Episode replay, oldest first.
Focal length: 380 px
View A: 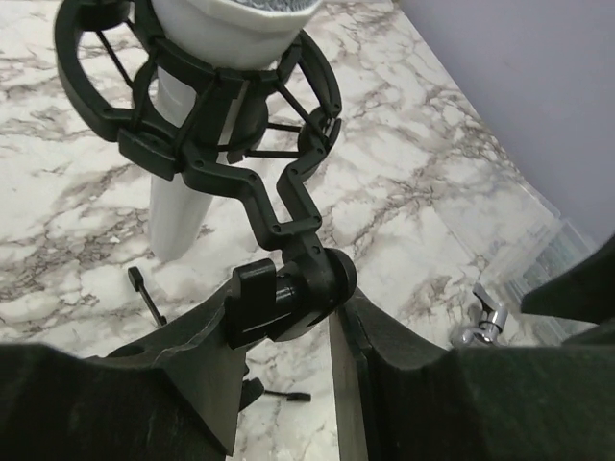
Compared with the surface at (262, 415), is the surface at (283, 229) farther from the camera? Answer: No
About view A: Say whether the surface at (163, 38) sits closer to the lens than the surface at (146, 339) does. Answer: No
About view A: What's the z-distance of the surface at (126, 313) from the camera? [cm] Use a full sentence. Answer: Along the camera's viewing axis, the surface at (126, 313) is 32.2 centimeters out.
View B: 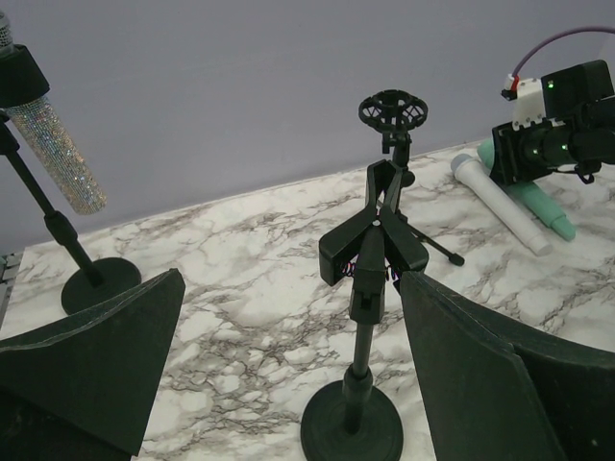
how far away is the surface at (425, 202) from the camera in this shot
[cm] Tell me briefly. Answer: The scene depth at the surface at (425, 202) is 66.8 centimeters.
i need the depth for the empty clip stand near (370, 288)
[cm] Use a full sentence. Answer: Along the camera's viewing axis, the empty clip stand near (370, 288) is 18.3 centimeters out.
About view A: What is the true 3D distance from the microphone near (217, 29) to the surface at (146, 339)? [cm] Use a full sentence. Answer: As the crow flies, the microphone near (217, 29) to the surface at (146, 339) is 7.7 centimeters.
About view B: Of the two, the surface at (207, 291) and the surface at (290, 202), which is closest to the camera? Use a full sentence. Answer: Of the surface at (207, 291) and the surface at (290, 202), the camera is closer to the surface at (207, 291).
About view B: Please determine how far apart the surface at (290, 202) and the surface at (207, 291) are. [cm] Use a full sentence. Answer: From the surface at (290, 202) to the surface at (207, 291) it is 22.5 centimeters.
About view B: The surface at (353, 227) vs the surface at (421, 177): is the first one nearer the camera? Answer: Yes
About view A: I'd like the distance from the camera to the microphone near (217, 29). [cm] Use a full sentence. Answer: Relative to the camera, the microphone near (217, 29) sits at a depth of 9.4 centimeters.
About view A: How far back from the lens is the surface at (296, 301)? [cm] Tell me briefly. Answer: The depth of the surface at (296, 301) is 10.1 centimeters.
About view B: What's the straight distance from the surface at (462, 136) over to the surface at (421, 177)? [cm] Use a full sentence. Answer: The distance from the surface at (462, 136) to the surface at (421, 177) is 16.3 centimeters.
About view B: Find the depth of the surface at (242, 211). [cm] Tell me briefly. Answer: The surface at (242, 211) sits 66.9 centimeters from the camera.
